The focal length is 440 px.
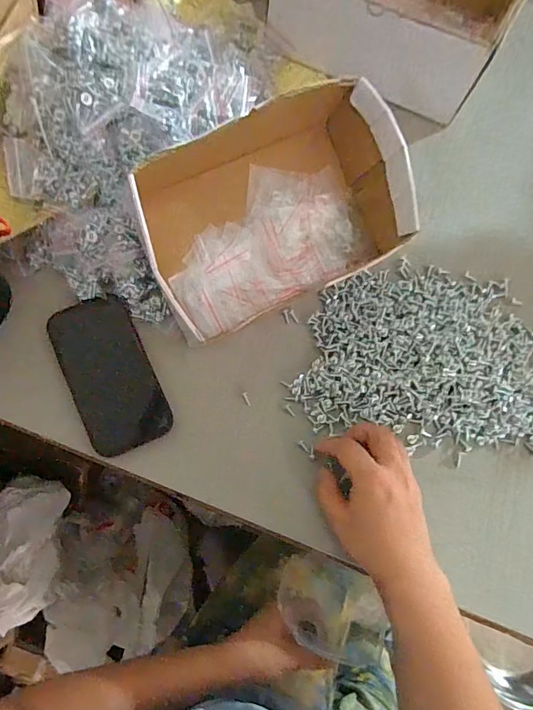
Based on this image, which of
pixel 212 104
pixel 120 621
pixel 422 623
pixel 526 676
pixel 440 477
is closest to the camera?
pixel 422 623

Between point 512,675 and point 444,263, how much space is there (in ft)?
2.805

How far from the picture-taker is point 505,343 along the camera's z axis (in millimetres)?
477

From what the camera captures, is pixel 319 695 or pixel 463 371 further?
pixel 319 695

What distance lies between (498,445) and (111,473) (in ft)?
1.959

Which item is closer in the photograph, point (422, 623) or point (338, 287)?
point (422, 623)

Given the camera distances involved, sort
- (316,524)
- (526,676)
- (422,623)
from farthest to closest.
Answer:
1. (526,676)
2. (316,524)
3. (422,623)

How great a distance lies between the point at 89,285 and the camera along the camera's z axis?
0.451 meters

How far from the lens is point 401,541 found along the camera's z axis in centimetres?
33.6

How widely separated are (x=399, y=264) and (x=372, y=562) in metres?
0.316

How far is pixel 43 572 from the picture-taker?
2.112 ft

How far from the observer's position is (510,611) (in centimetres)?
37.9

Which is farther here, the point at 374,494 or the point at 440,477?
the point at 440,477

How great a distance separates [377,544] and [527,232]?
41.4cm

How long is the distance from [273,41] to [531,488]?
0.587m

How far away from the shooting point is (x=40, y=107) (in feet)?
1.453

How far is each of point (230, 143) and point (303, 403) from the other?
27.1cm

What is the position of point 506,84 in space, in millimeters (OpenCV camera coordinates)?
(280, -313, 638)

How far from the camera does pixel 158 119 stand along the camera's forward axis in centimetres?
44.6

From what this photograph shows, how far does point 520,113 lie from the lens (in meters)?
0.629

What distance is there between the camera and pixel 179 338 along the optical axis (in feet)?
1.482

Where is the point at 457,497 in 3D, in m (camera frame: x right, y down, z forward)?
(0.176, 0.139, 0.423)

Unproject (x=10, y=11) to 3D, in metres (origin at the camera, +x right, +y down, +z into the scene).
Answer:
(-0.250, -0.322, 0.450)
